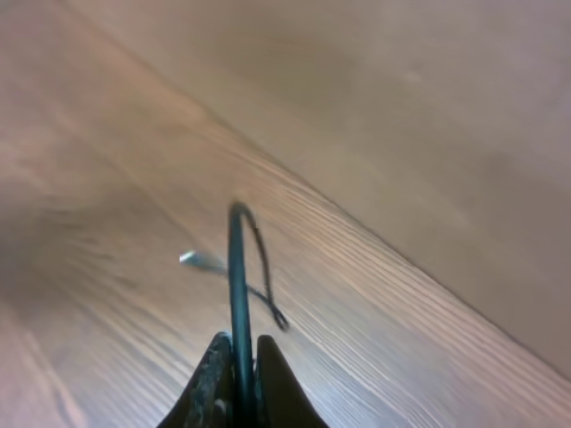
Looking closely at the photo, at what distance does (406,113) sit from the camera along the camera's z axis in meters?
0.37

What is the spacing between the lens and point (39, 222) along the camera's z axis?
47.3 cm

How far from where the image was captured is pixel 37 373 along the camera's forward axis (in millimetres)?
380

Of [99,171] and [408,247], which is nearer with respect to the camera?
[408,247]

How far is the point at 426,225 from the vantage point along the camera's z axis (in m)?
0.44

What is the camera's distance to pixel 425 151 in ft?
1.25

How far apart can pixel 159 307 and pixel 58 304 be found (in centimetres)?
11.7

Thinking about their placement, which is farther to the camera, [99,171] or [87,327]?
[99,171]

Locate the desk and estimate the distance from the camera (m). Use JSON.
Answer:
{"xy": [54, 178], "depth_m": 0.512}

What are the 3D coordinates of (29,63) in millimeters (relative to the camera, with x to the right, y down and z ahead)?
(-450, -264, 634)

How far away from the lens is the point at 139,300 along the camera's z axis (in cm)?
43.4

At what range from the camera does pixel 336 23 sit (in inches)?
14.06

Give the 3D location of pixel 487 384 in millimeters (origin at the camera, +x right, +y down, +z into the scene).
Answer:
(212, 180, 425)

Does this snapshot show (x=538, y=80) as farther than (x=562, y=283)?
No

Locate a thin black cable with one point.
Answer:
(239, 268)

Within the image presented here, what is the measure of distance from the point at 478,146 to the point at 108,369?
16.40 inches

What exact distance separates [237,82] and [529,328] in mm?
448

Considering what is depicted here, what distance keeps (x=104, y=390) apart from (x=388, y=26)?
1.430 feet

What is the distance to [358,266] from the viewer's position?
0.48 meters
